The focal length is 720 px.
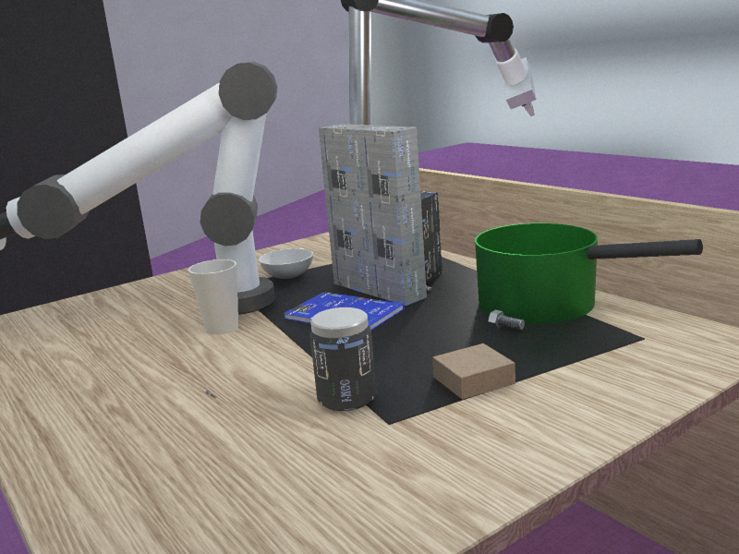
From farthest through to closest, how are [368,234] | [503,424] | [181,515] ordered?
[368,234], [503,424], [181,515]

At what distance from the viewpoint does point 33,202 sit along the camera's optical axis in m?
1.194

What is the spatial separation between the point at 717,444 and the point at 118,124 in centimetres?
226.0

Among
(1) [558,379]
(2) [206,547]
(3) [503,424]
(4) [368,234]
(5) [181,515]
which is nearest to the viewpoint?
(2) [206,547]

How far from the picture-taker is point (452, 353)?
3.255ft

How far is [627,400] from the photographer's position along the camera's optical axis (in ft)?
2.947

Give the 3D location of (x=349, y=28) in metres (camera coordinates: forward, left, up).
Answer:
(1.393, 0.038, 0.481)

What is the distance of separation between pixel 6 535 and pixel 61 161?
1.377 meters

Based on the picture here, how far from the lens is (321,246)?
5.605 feet

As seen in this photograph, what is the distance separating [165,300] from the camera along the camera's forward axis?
141.6 cm

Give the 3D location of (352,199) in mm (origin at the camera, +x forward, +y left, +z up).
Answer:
(1306, 31, 140)

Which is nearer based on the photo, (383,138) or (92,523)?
(92,523)

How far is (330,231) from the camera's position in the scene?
1.384 meters

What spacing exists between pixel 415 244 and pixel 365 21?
45.8cm

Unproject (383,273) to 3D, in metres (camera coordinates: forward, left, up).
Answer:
(1.294, -0.026, 0.006)

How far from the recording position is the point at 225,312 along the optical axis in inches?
47.56

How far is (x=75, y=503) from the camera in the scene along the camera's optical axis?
782mm

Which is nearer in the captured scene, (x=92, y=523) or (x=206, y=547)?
(x=206, y=547)

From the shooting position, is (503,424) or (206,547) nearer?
(206,547)

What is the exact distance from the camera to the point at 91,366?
1.136 metres

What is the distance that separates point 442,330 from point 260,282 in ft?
1.273

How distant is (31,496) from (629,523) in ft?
4.123

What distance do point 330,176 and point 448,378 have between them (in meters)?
0.531
